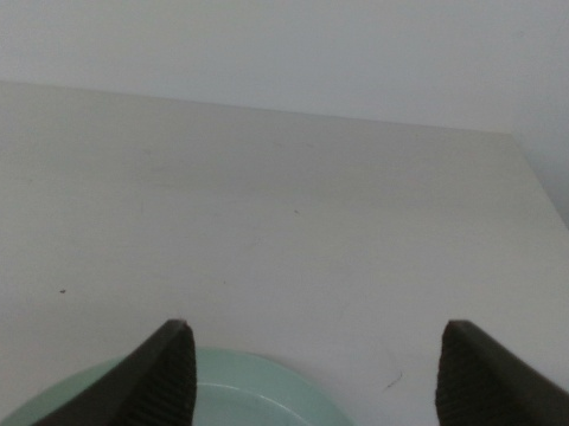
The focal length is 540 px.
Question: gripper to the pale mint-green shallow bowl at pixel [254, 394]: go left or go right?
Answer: Left

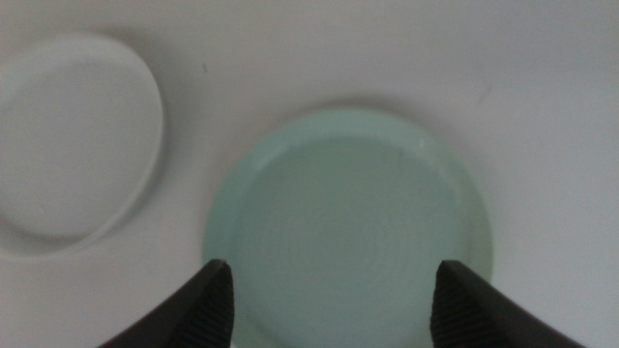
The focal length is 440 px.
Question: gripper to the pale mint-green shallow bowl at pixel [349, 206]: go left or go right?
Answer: Right

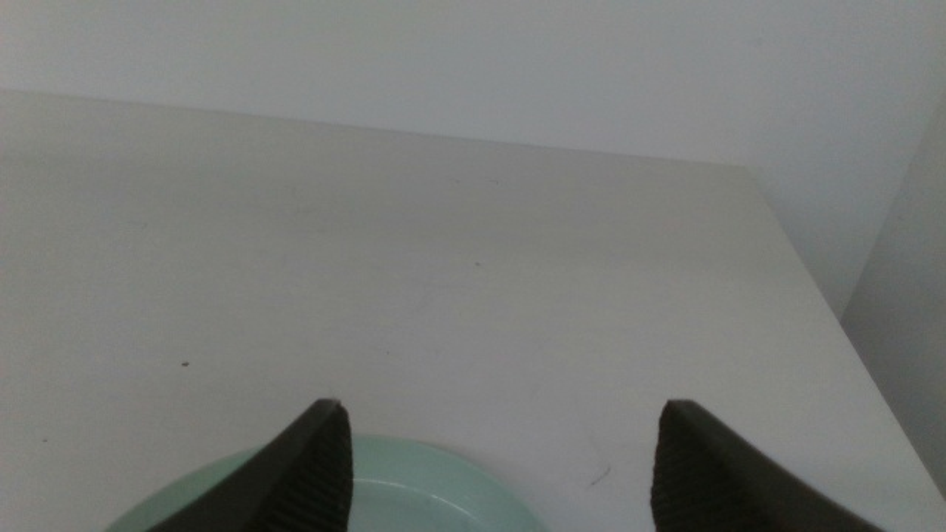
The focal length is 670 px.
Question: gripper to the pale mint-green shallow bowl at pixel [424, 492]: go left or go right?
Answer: Left

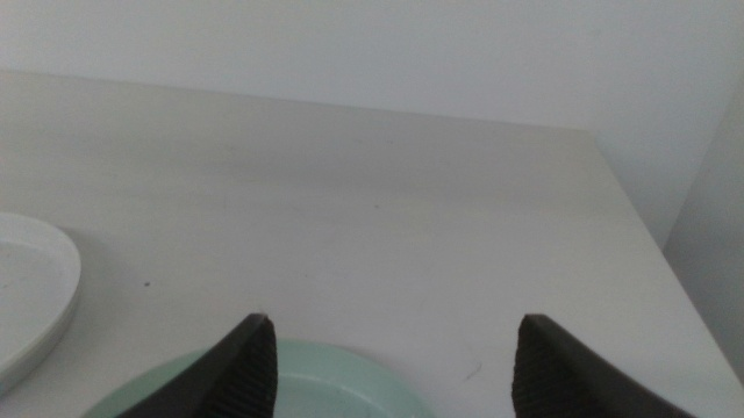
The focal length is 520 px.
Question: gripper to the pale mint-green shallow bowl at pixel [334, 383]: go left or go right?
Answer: Left

